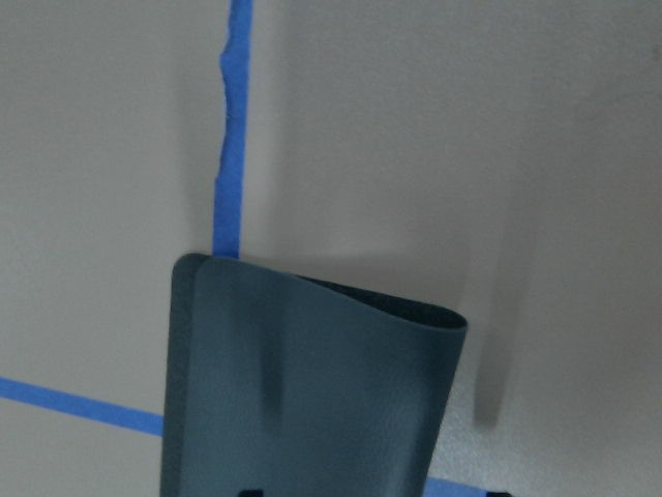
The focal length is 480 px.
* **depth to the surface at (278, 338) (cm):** 16.5
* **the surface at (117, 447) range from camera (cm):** 20.8
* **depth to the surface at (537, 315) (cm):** 15.7
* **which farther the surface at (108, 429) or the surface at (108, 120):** surface at (108, 429)
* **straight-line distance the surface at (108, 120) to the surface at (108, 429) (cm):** 13.1
